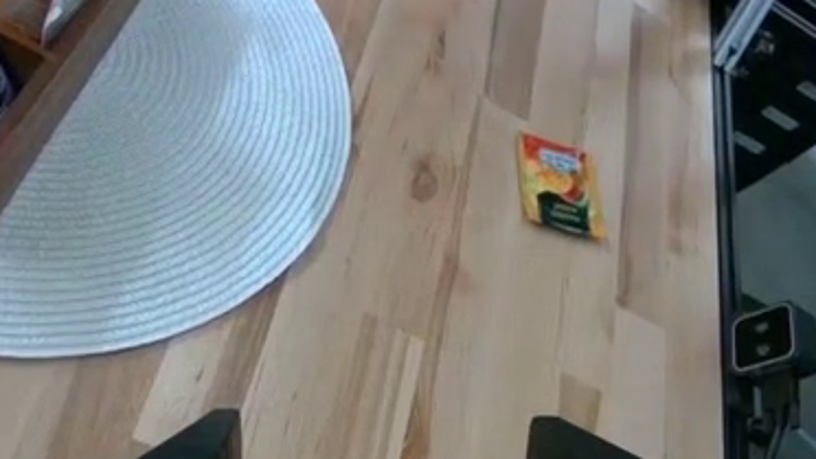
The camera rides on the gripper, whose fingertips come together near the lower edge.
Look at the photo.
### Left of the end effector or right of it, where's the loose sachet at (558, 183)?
right

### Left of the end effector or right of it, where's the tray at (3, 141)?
left

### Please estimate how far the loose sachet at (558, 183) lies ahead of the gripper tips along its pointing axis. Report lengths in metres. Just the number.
0.42

